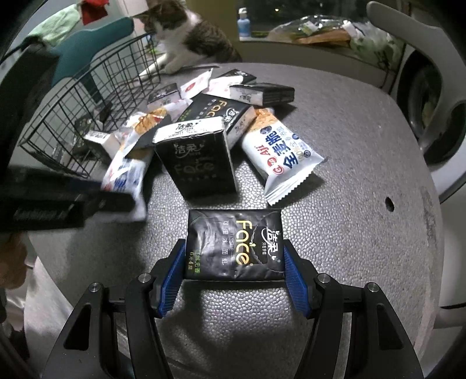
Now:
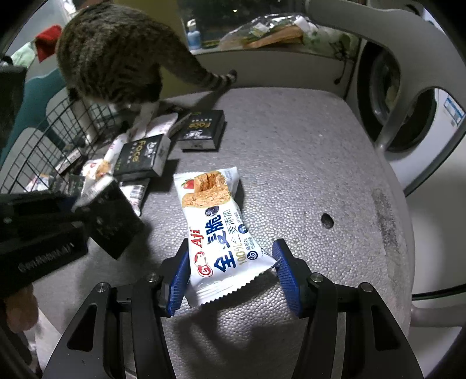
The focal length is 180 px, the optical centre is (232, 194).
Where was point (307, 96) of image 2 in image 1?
[365, 92]
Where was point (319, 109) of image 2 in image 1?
[376, 105]
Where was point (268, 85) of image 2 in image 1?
hidden
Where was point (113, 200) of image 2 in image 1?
moved
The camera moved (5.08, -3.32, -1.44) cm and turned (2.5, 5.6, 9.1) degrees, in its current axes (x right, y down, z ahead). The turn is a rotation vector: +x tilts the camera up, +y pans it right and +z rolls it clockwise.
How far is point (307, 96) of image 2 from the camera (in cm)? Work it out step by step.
Match in image 1: (365, 92)
Lens distortion: too large to triangulate
Estimated depth ≈ 24.8 cm
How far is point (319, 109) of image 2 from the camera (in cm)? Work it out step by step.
Match in image 1: (376, 105)
Lens distortion: too large to triangulate
Estimated depth ≈ 22.9 cm
